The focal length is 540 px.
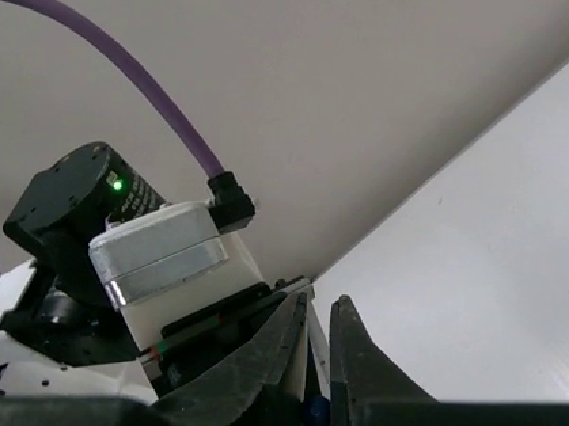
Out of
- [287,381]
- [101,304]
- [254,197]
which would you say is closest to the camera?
[287,381]

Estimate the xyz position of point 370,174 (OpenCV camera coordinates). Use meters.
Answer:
(0.131, -0.058, 0.803)

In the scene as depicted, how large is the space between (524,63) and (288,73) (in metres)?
0.358

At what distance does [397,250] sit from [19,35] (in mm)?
516

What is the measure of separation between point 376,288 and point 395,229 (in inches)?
3.71

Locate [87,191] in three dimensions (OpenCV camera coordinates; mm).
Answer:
(-87, -9, 249)

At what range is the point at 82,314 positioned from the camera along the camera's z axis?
317 millimetres

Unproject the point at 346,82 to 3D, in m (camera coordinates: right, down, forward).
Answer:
(0.086, -0.177, 0.726)

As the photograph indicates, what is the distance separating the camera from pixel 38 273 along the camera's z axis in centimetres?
35.9

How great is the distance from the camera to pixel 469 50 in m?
0.740

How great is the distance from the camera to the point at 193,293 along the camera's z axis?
225mm

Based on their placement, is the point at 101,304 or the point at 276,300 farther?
the point at 101,304

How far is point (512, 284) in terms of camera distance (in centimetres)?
56.7

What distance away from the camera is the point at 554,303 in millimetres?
518

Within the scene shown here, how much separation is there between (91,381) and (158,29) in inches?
15.61

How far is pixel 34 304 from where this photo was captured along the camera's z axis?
1.128ft

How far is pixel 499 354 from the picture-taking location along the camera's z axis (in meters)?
0.529

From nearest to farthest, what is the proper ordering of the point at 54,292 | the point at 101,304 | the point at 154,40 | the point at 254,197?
the point at 101,304
the point at 54,292
the point at 154,40
the point at 254,197

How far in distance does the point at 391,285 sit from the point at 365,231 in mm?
165

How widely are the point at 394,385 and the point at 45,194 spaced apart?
0.230 metres

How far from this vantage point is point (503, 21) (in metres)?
0.729

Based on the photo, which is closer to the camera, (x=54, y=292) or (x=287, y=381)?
(x=287, y=381)

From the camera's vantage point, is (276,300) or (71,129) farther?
(71,129)
